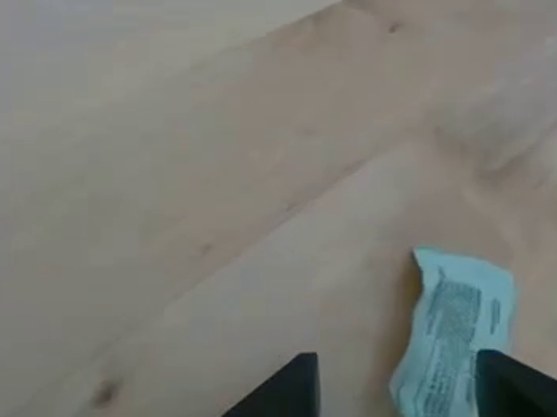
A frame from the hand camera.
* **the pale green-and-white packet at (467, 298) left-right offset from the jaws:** 2 cm right
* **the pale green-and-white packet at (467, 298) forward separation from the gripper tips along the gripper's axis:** 3 cm
